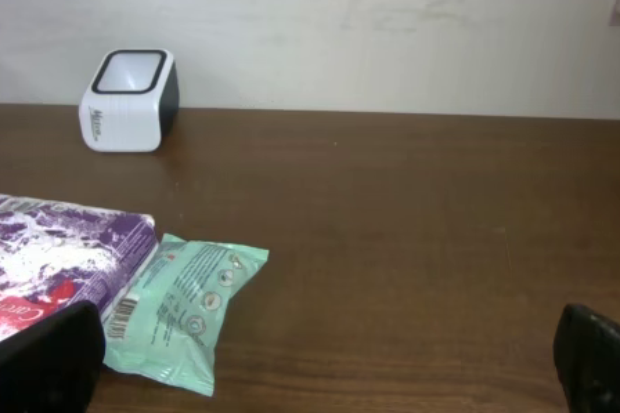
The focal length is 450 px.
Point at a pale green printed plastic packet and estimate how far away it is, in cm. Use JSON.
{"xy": [166, 318], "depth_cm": 26.0}
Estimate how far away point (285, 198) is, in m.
0.443
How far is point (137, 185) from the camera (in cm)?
46.2
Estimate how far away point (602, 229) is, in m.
0.403
